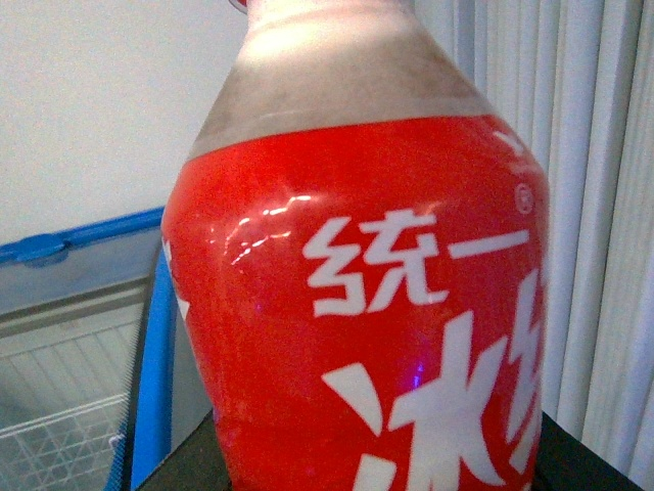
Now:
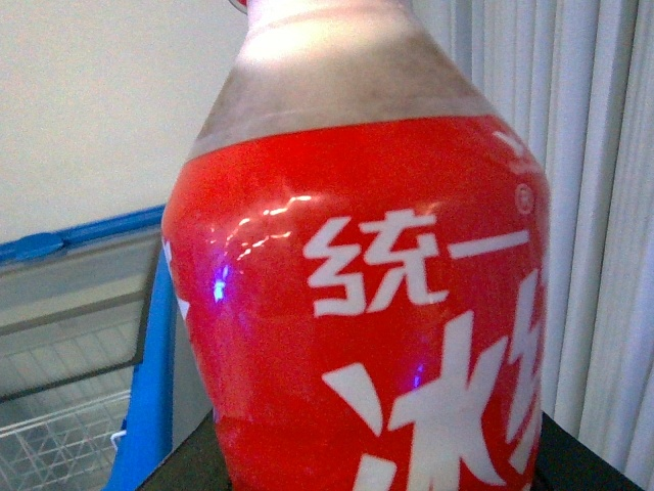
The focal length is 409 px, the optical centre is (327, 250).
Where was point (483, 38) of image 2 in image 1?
[486, 39]
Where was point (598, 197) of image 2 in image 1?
[602, 200]
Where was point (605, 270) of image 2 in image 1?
[609, 272]
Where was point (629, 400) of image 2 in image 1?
[633, 402]
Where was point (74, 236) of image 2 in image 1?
[75, 238]
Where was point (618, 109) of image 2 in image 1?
[623, 112]
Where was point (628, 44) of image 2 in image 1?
[633, 46]
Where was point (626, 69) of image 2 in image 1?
[631, 71]
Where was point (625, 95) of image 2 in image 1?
[630, 98]
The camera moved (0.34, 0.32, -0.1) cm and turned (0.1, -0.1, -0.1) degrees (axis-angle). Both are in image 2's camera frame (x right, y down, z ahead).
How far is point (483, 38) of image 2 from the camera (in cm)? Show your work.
Same point in image 1: (486, 39)
Lens distortion: small
With the camera's turn undone = (486, 39) rotated by (-0.1, 0.1, 0.1) degrees = (487, 40)
Disparity in x = 487 − 483 = 4 px, too small to triangulate
Estimated depth ≈ 46.7 cm
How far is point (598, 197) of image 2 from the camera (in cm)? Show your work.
Same point in image 1: (602, 200)
Lens distortion: small
With the camera's turn undone = (602, 200) rotated by (-0.1, 0.1, 0.1) degrees = (603, 201)
Disparity in x = 603 − 598 = 5 px, too small to triangulate
Estimated depth ≈ 34.8 cm
